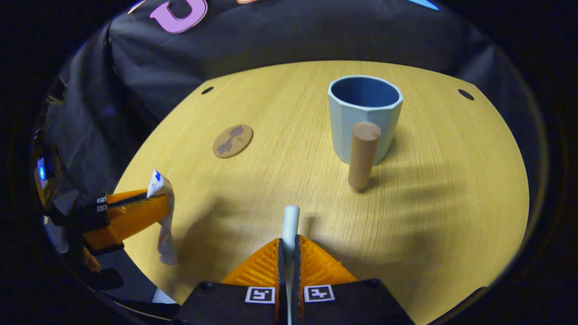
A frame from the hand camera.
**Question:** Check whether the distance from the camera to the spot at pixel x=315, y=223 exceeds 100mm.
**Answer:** Yes

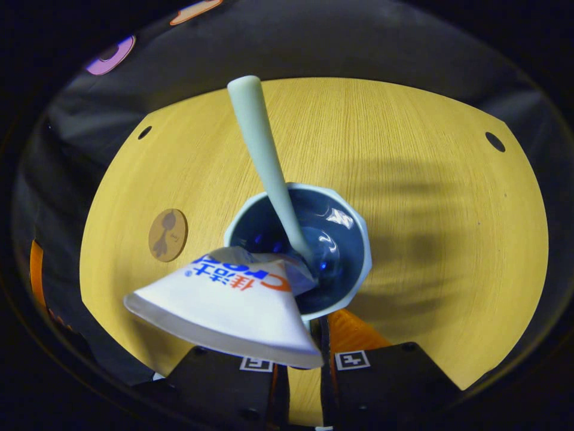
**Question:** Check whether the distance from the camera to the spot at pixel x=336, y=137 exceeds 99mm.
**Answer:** Yes

